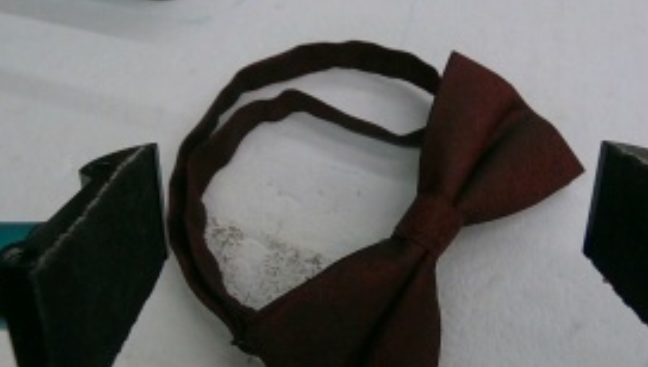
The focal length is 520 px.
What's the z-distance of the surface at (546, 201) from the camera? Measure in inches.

The camera is 7.0 inches from the surface at (546, 201).

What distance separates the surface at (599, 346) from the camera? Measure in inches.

Around 6.1 inches.

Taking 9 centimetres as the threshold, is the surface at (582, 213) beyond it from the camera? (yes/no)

Yes.

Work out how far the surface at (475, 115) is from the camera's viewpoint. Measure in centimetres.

16.3 centimetres from the camera.

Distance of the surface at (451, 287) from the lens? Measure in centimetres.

Looks like 16.5 centimetres.

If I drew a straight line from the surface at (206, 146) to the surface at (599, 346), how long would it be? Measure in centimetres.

Roughly 13.8 centimetres in a straight line.

